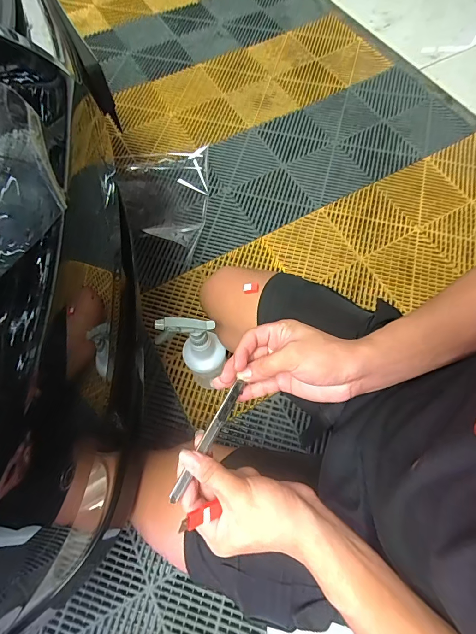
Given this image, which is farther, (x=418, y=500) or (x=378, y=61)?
(x=378, y=61)

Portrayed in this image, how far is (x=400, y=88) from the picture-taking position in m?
1.18

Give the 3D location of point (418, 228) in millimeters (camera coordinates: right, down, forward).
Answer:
(499, -245, 976)

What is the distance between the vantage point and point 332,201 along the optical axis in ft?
3.37

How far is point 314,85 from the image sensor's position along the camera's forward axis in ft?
4.04

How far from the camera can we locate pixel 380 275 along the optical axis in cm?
92.4

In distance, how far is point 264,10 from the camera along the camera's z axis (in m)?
1.39

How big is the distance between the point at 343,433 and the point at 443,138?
1075mm

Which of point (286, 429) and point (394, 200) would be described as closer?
point (286, 429)

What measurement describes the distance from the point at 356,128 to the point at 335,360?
105.8cm

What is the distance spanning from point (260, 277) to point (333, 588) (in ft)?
1.44

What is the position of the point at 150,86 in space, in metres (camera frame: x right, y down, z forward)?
(-0.309, -0.813, 1.240)

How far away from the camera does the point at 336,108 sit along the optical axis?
1158 mm

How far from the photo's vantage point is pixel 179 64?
51.28 inches

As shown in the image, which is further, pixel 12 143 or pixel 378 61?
pixel 378 61

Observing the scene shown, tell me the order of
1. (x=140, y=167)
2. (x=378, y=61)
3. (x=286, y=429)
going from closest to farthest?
(x=286, y=429) < (x=140, y=167) < (x=378, y=61)

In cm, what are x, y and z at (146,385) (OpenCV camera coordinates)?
(-21.5, 16.2, 83.2)

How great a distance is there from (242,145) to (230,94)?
0.25 meters

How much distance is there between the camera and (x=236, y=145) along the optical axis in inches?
44.32

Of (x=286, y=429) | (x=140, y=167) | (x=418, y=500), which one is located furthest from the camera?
(x=140, y=167)

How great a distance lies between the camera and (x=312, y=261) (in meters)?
0.96

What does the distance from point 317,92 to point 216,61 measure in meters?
0.40

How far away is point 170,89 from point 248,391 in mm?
1255
